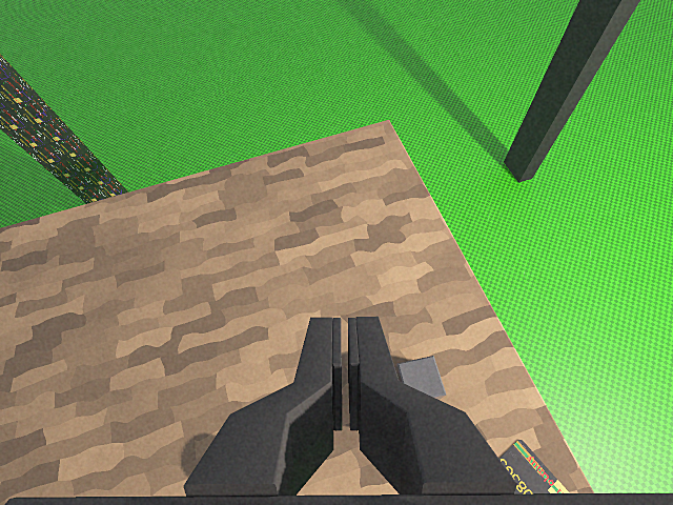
- Where along the depth axis is the spot at column 494, row 98, counting from the camera (millimetres)?
- 1722mm.
- What's farther from the viewpoint: the block located at column 422, row 376 or the spot at column 645, row 236?
- The spot at column 645, row 236.
- Could you estimate how far the spot at column 184, row 256 is from the camera (millimetres)?
- 436mm.
- What distance separates the spot at column 481, row 49 from the camera (millimetres)?
- 1903mm.
- How far is the block located at column 422, row 376 away from the spot at column 57, row 224 (millimetres)?
- 493mm.
- Depth of the spot at column 187, row 412 from the viewer (millimetres)?
- 350mm.
- Is the spot at column 408, row 330 less than 200mm from the camera? (yes/no)
- No.
